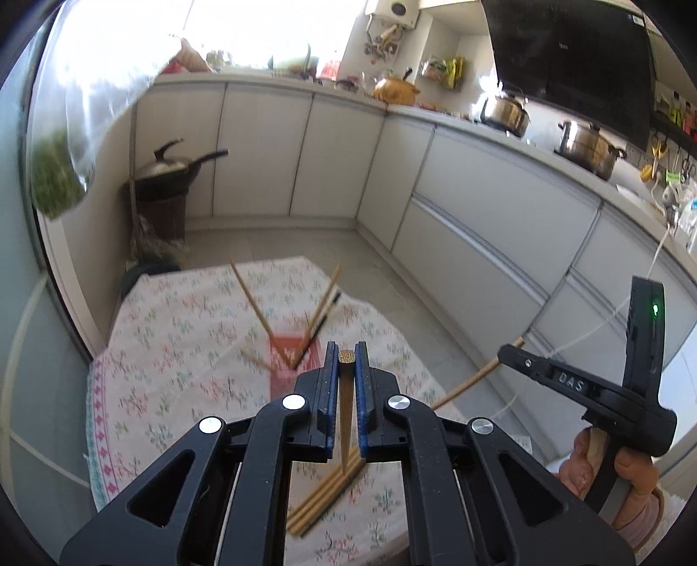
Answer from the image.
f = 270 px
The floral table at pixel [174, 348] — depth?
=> 0.393 meters
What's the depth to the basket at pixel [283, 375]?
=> 0.318 meters
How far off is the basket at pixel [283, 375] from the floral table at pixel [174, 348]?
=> 0.238 meters
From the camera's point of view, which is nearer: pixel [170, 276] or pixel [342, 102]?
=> Pixel [170, 276]
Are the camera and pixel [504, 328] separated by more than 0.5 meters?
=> Yes
